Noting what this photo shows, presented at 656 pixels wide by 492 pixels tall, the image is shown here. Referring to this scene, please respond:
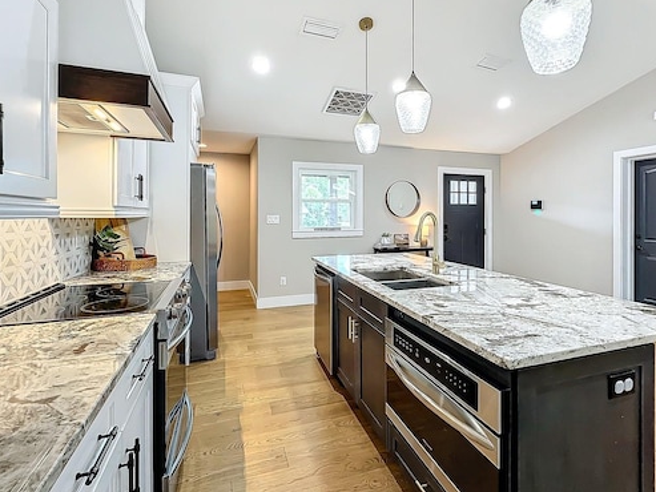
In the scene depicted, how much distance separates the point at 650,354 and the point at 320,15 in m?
3.20

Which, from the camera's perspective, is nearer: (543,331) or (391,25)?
(543,331)

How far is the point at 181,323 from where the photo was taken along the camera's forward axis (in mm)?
1975

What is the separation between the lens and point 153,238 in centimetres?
325

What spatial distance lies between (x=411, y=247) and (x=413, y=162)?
4.61ft

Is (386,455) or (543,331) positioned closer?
(543,331)

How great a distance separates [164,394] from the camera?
1645 mm

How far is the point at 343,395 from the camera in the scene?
2764mm

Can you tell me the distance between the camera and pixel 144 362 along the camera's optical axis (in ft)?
4.75

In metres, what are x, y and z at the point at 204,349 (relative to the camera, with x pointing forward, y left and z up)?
(3.42, 1.08, -0.89)

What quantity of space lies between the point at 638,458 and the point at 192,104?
3664mm

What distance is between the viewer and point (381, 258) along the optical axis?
312 centimetres

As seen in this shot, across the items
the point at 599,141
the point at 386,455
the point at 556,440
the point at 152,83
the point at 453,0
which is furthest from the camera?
the point at 599,141

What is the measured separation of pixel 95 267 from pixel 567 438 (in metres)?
2.89

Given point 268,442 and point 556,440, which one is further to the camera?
point 268,442

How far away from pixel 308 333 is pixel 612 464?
3.11 m

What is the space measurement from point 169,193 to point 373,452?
254 cm

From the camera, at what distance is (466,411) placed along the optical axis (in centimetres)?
126

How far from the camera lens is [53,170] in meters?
1.26

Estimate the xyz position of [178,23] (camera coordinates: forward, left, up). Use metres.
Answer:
(3.10, 1.26, 1.91)

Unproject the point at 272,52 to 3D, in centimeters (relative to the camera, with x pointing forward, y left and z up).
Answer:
(349, 53, 188)

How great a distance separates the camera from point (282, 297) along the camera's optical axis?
5.29 meters

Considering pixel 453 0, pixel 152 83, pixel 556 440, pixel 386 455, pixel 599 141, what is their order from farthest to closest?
pixel 599 141, pixel 453 0, pixel 386 455, pixel 152 83, pixel 556 440
